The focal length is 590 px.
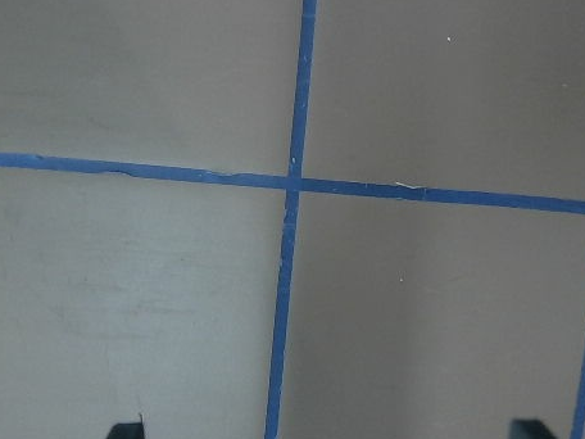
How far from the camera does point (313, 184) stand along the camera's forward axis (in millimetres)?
445

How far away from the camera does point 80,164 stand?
440 mm

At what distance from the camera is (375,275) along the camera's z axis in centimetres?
45.5

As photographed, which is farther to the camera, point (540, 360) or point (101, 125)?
point (540, 360)

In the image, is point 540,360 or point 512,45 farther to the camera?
point 540,360

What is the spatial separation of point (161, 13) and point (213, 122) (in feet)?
0.28

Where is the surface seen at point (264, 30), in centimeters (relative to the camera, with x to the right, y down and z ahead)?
(-2.0, -13.7, 43.1)

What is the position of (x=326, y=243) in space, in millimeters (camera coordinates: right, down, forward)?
(26, 18, 451)

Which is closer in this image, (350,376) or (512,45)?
(512,45)

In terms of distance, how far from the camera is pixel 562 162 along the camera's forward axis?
1.467ft

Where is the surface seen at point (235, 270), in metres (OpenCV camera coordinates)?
(-0.044, 0.039, 0.452)

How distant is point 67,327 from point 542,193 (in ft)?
1.23

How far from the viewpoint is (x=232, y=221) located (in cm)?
44.8

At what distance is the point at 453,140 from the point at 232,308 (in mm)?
208

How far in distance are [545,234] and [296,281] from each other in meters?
0.19

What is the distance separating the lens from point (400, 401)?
0.47 meters

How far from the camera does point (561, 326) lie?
46.3cm

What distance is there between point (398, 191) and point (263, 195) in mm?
101

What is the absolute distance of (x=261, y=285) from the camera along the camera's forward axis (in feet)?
1.49

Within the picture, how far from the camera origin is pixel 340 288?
17.94 inches

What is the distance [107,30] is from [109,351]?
0.792ft
